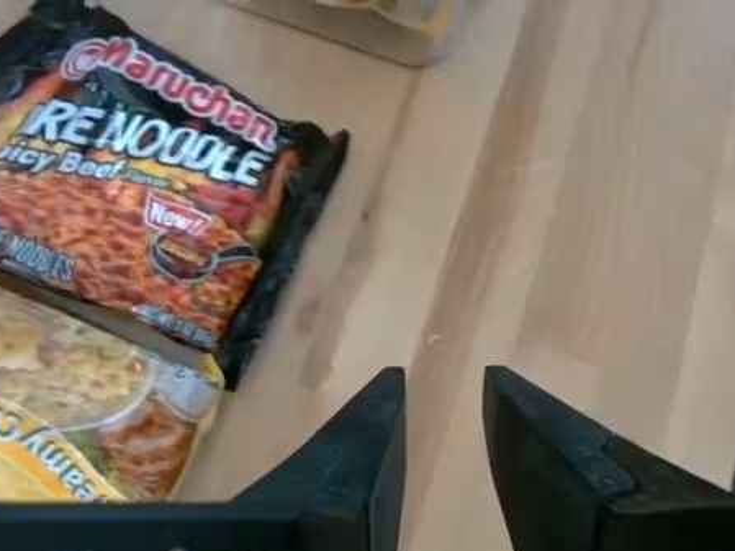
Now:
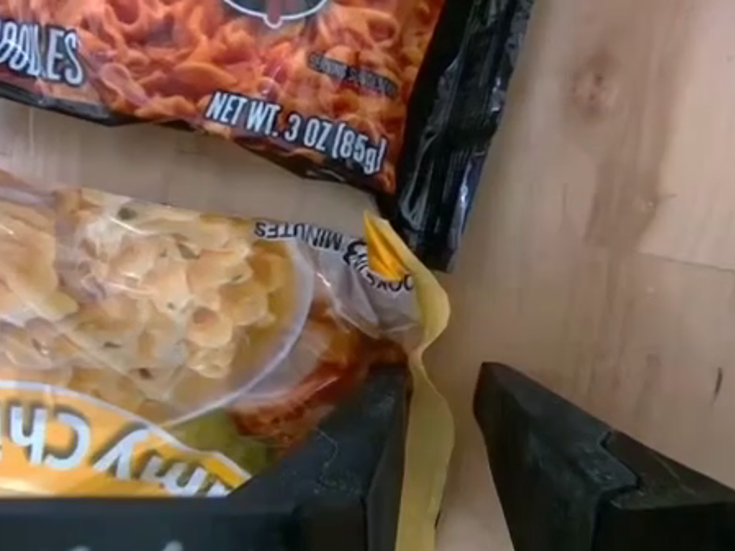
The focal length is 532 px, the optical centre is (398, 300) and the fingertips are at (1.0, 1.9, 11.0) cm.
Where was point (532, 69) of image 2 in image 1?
[285, 304]
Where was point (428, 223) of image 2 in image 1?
[228, 367]
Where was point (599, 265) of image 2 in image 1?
[302, 394]
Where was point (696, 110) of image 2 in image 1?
[349, 334]
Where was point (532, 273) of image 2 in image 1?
[273, 394]
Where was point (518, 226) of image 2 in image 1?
[269, 372]
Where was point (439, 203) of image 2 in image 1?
[235, 360]
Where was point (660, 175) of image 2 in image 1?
[331, 360]
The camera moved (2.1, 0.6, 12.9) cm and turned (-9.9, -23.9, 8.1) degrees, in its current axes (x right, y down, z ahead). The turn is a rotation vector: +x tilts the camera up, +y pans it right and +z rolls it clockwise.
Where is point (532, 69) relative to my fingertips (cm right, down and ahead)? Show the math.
Same point in image 1: (285, 304)
Lens distortion: small
Corrected for the turn = (285, 304) rotated by (9.9, 23.9, -8.1) degrees = (505, 210)
Disparity in y = 210 - 69 = 141 px
Pixels from centre = 210 - 300 = -90 px
Depth = (focal length * move down - pixels from centre * move ahead) / disparity = (532 * 0.6 - (-90) * 12.9) / 141 = (319.2 - (-1161)) / 141 = 1480.2 / 141 = 10.5 cm
Right of the camera = (x - centre x) * depth / focal length = (532 - 398) * 10.5 / 532 = 2.6 cm
Down from the camera = (y - centre y) * depth / focal length = (69 - 300) * 10.5 / 532 = -4.6 cm
Offset = (right, down, depth) - fingertips = (2.6, -4.6, 10.5) - (1.0, 1.9, 11.0) = (1.6, -6.5, -0.5) cm
Between the fingers? no
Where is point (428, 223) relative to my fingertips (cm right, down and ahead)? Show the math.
Same point in image 1: (228, 367)
Lens distortion: small
Corrected for the turn = (228, 367) rotated by (9.9, 23.9, -8.1) degrees = (460, 280)
Disparity in y = 280 - 223 = 57 px
Pixels from centre = 280 - 300 = -20 px
Depth = (focal length * move down - pixels from centre * move ahead) / disparity = (532 * 0.6 - (-20) * 12.9) / 57 = (319.2 - (-258)) / 57 = 577.2 / 57 = 10.1 cm
Right of the camera = (x - centre x) * depth / focal length = (428 - 398) * 10.1 / 532 = 0.6 cm
Down from the camera = (y - centre y) * depth / focal length = (223 - 300) * 10.1 / 532 = -1.5 cm
Offset = (right, down, depth) - fingertips = (0.6, -1.5, 10.1) - (1.0, 1.9, 11.0) = (-0.4, -3.4, -0.9) cm
Between the fingers? no
